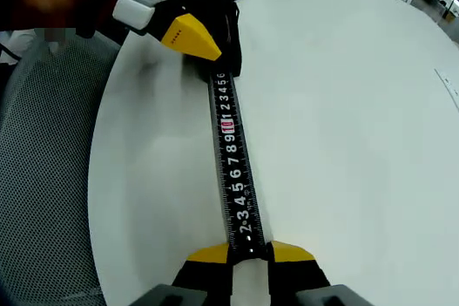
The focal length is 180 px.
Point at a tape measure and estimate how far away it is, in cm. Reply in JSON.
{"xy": [240, 207], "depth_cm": 12.1}
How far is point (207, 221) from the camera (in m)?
0.131
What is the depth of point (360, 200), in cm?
13.0
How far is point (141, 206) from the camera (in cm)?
13.6
